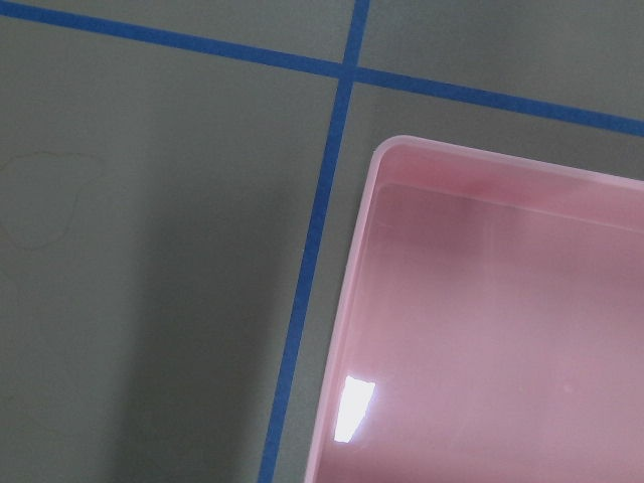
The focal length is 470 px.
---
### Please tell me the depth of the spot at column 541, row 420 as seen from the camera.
12 inches

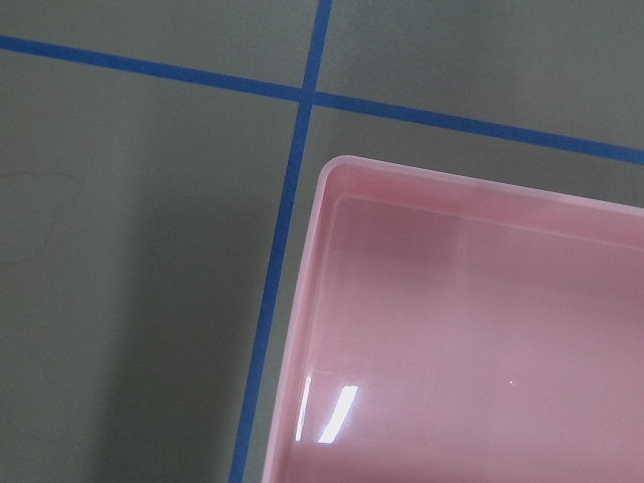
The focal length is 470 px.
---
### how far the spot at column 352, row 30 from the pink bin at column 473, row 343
10 inches

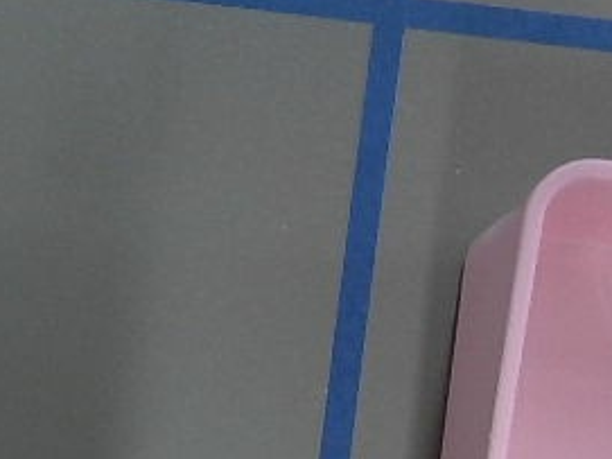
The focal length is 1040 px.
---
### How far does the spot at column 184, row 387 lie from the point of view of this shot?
13 inches

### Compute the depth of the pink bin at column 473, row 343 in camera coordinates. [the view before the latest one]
13 inches

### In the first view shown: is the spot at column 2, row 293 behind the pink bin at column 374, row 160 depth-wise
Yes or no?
Yes

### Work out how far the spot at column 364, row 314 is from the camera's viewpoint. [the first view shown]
12 inches

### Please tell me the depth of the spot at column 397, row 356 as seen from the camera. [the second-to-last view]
13 inches

